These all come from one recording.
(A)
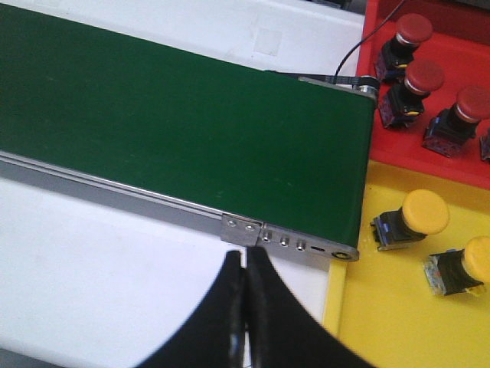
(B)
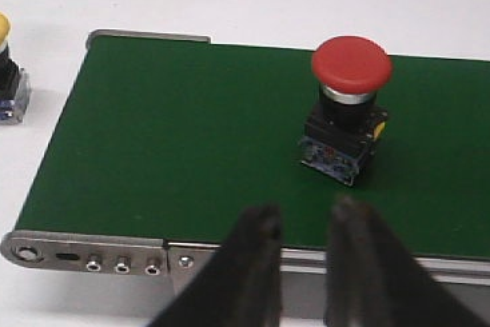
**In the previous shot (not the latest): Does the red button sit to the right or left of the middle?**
right

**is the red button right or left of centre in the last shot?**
right

